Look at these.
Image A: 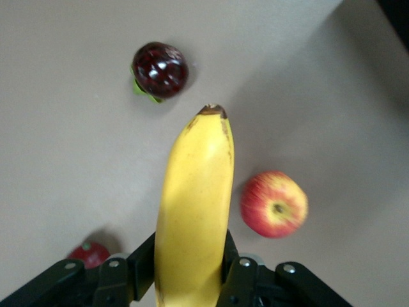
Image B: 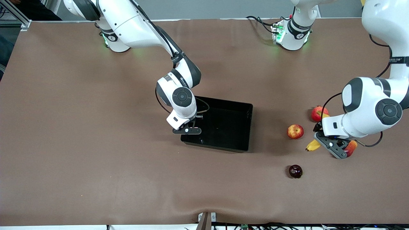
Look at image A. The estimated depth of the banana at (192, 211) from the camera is 0.12m.
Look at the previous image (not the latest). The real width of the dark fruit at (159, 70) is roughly 0.06m.
